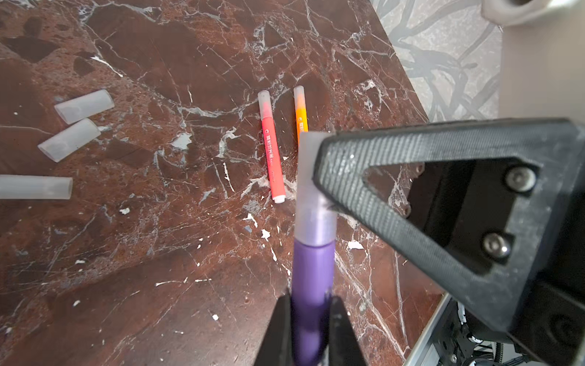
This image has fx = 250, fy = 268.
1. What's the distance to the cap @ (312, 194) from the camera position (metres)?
Approx. 0.080 metres
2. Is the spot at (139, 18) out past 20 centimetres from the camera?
Yes
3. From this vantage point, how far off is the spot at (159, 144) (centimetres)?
Approx. 24.7 centimetres
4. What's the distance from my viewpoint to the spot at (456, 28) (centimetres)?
Approx. 54.4 centimetres
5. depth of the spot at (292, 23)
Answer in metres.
Approx. 0.409 metres
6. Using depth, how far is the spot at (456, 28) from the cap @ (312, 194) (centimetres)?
Approx. 69.8 centimetres
